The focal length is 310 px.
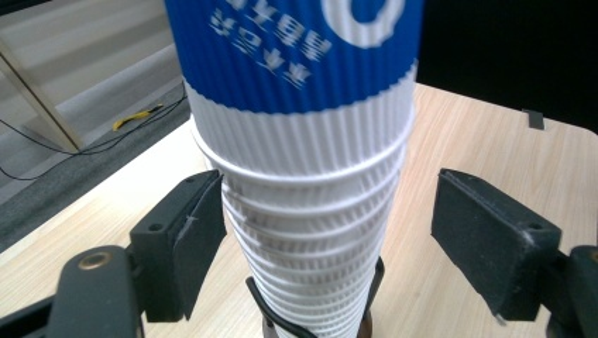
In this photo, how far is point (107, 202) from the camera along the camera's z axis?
0.432 meters

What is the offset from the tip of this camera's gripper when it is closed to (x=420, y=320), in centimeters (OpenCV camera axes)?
(11.3, 14.5, 19.2)

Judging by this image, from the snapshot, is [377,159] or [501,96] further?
[501,96]

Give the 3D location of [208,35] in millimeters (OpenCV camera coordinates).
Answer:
(-21, -31, 71)

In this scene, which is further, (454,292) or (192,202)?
(454,292)

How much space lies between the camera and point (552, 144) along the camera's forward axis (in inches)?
18.26

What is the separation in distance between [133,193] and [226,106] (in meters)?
0.423

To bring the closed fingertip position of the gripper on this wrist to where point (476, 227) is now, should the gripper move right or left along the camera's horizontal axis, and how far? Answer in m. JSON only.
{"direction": "right", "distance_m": 0.031}

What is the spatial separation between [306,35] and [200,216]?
0.052 meters

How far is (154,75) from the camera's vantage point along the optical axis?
1.775m

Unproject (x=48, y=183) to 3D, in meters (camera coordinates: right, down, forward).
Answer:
(-1.116, 0.064, 1.350)

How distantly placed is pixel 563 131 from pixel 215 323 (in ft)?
1.889

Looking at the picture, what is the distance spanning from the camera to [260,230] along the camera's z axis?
0.118 meters

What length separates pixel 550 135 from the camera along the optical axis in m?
0.476

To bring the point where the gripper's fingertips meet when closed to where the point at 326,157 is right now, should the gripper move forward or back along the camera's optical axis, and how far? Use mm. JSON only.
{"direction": "back", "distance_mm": 23}

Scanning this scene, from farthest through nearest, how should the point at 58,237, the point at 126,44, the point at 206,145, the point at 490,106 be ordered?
the point at 126,44 > the point at 490,106 > the point at 58,237 > the point at 206,145

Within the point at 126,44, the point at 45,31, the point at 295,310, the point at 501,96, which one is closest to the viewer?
the point at 295,310

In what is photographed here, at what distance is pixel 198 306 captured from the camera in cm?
32.8

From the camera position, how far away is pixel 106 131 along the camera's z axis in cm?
158.8

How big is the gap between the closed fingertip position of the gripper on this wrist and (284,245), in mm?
29

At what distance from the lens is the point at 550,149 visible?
17.96 inches

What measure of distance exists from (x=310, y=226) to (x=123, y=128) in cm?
177.2

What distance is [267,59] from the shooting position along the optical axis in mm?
71

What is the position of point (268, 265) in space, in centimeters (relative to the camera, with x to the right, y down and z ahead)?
(-1.4, 4.3, 13.8)

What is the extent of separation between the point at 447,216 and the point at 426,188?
1.191 feet

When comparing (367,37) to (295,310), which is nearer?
(367,37)
